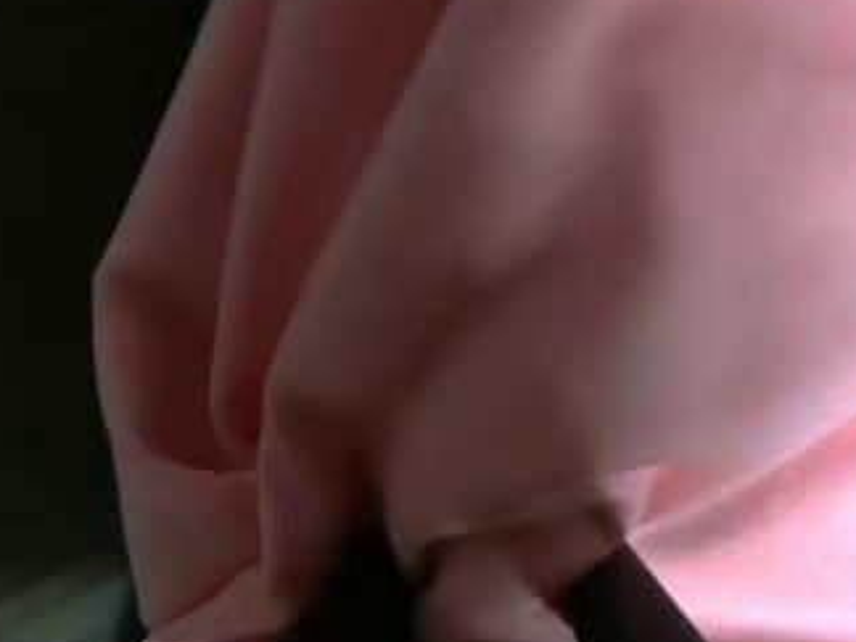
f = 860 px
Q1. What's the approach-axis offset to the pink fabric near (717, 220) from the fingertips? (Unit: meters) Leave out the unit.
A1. 0.007

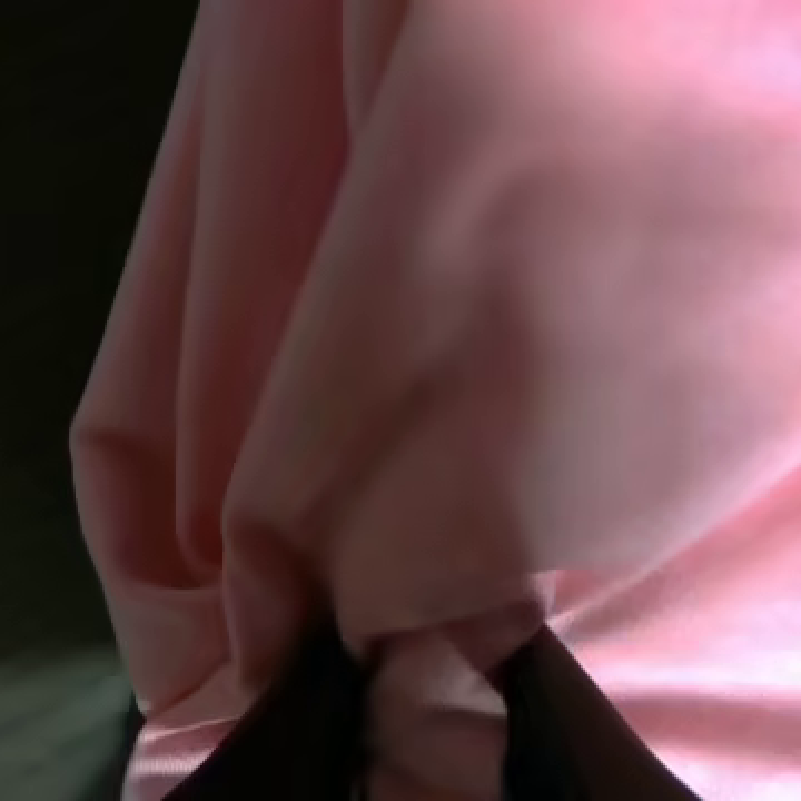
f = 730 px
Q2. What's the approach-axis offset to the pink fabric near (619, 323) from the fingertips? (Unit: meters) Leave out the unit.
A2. 0.008

